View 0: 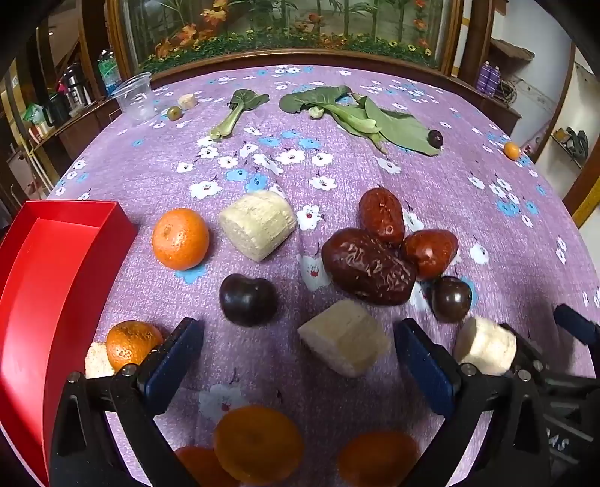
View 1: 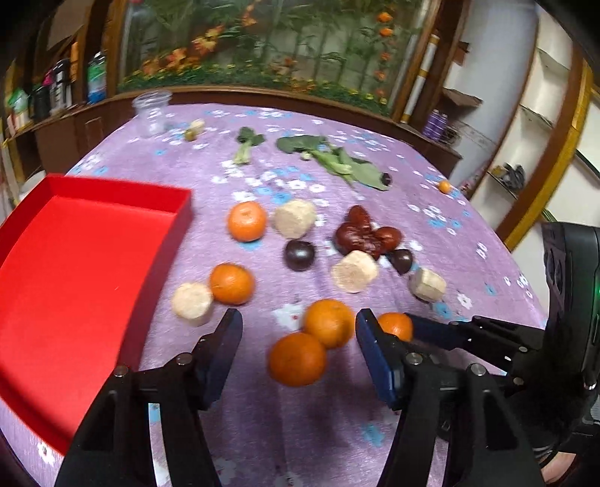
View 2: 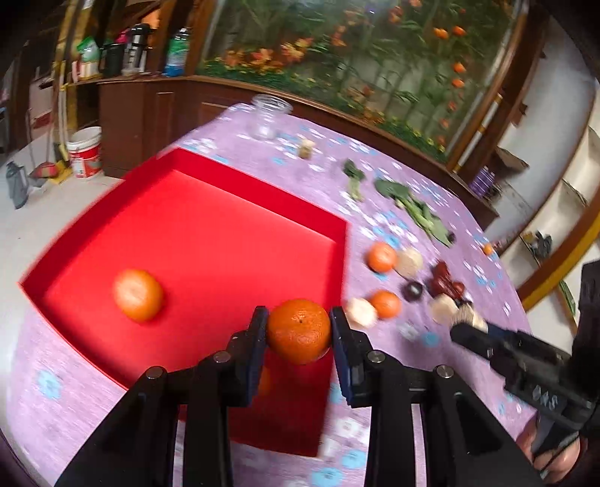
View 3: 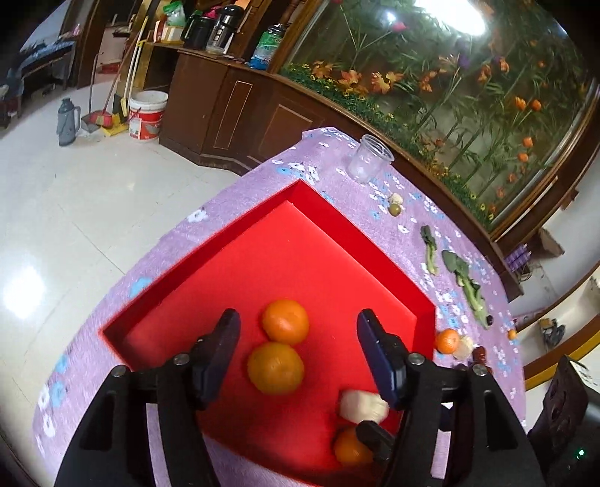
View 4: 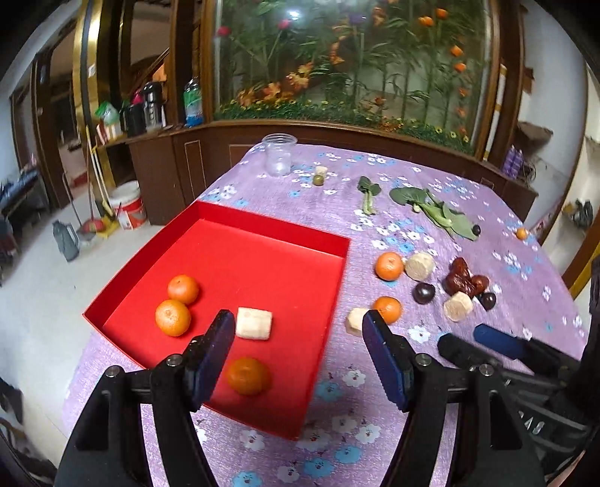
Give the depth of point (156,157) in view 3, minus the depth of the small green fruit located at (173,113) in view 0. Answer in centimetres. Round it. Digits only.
99
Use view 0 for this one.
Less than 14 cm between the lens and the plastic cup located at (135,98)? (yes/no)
No.
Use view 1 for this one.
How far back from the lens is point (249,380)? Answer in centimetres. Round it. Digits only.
13
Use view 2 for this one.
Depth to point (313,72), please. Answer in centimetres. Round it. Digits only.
101
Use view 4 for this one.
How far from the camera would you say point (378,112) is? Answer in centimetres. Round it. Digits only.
114
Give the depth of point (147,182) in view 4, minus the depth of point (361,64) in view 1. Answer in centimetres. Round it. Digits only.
31
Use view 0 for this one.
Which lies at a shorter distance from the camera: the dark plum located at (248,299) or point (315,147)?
dark plum located at (248,299)
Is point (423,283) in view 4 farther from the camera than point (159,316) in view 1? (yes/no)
Yes.
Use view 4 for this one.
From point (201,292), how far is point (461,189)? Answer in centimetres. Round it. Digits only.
72
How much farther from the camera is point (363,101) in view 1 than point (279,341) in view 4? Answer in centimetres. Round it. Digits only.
97
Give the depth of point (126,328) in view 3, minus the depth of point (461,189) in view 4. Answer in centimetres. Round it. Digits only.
-46
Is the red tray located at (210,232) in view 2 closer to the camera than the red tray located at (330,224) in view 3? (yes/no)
Yes.
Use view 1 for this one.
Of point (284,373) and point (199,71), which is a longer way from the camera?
point (199,71)
